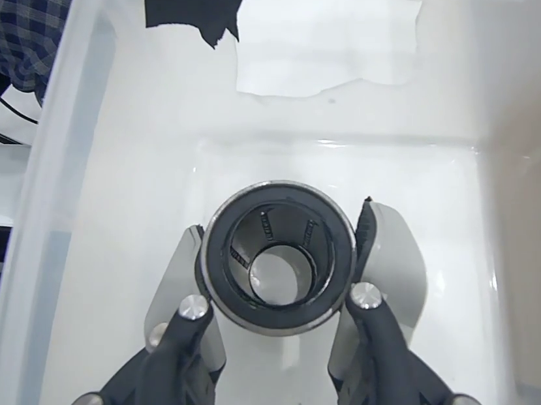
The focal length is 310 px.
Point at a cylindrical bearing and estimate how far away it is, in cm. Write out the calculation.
Position in the image: (218, 265)
Opposite edges: (278, 180), (278, 335)
Apparent size = 335 − 180 = 155 px
True size ≈ 5.2 cm
Distance from the camera = focal length × true size / apparent size = 310 × 5.2 / 155 = 10.4 cm
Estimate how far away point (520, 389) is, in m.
0.141
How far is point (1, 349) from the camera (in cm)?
7.5
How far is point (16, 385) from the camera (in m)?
0.077
